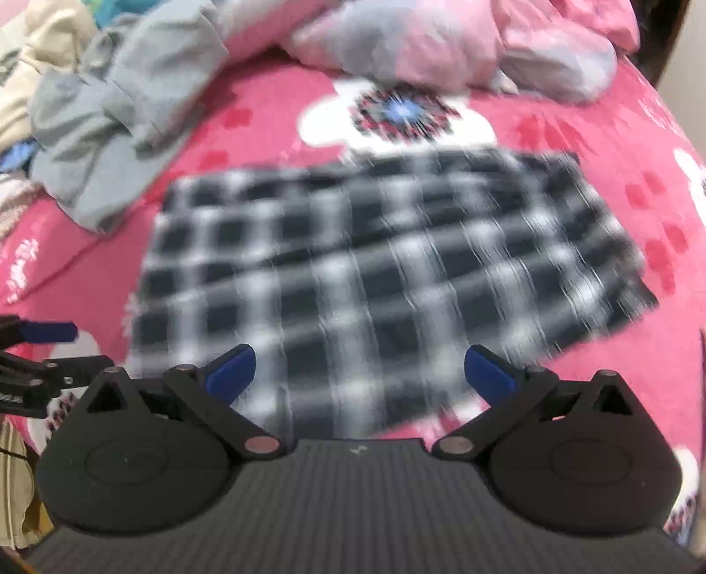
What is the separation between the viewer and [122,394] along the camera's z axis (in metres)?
0.062

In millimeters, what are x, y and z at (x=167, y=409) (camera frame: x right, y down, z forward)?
(-49, 35, 69)

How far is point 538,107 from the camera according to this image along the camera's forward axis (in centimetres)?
38.0

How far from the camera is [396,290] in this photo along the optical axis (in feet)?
0.874

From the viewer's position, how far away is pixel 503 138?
1.169ft

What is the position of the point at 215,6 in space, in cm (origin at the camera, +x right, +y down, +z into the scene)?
(-19.9, -37.0, 31.3)

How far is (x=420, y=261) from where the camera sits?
10.83 inches

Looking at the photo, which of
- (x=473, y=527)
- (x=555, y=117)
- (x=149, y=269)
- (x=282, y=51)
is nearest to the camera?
(x=473, y=527)

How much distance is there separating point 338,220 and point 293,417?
175 mm

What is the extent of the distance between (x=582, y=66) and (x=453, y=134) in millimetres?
267

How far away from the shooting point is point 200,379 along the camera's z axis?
83 millimetres

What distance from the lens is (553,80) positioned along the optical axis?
35.4 centimetres

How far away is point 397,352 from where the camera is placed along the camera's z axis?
0.244 meters

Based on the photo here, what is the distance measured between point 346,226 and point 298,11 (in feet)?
1.142

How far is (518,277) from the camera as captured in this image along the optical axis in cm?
25.5

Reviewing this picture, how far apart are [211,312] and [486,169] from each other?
11.29 inches

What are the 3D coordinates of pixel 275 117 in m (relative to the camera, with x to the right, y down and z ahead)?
(-0.113, -0.211, 0.403)

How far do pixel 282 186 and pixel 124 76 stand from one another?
0.318m

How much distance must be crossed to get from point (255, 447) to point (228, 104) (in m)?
0.507

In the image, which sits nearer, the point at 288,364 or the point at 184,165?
the point at 288,364

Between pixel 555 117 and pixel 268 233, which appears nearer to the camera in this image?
pixel 268 233

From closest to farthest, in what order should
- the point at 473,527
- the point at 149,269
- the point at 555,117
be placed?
the point at 473,527 < the point at 149,269 < the point at 555,117
